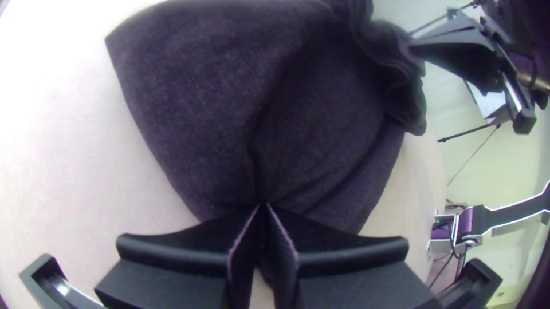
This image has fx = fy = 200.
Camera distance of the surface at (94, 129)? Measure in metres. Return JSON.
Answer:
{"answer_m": 0.083}
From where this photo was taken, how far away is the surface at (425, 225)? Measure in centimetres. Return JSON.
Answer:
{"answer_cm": 18.0}
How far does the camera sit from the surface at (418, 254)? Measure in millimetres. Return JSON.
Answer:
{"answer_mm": 168}
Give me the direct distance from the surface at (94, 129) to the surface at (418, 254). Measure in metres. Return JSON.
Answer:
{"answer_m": 0.338}
